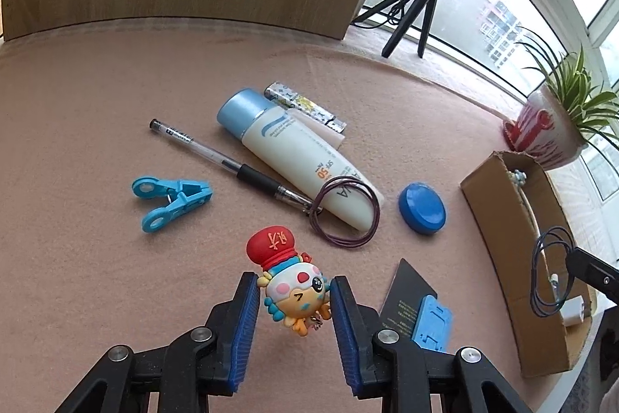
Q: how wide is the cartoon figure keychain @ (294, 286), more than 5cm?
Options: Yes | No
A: No
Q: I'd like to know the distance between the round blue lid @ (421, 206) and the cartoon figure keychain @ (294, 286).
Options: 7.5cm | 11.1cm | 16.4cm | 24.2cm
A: 16.4cm
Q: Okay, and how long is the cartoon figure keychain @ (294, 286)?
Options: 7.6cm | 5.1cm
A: 5.1cm
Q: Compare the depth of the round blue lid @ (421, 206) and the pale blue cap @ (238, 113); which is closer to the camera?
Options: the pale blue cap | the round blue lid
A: the pale blue cap
